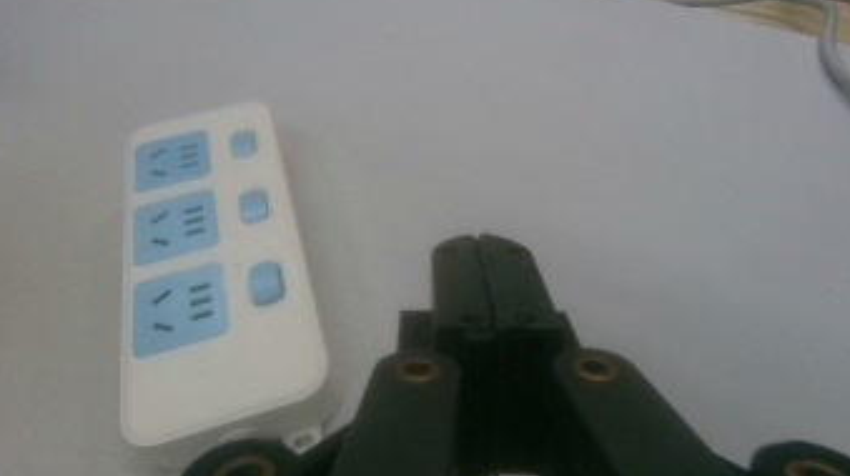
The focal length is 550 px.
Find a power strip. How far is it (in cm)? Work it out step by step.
Position in the image: (216, 281)
Edge pixels: (124, 296), (306, 273)
Span in pixels = √((306 − 124)² + (296 − 273)²) = 183 px
Actual span ≈ 6.9 cm
Depth = focal length × actual span / span in pixels = 550 × 6.9 / 183 = 20.7 cm
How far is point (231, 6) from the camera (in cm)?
38.6
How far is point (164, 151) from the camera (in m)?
0.256
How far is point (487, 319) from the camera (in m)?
0.086
